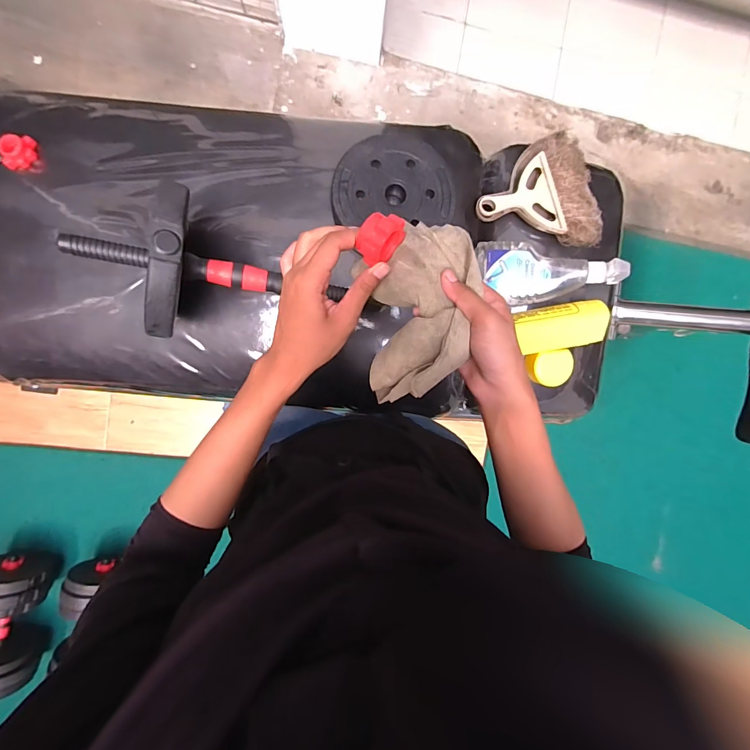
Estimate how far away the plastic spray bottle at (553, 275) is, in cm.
58.2
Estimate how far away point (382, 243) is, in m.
0.28
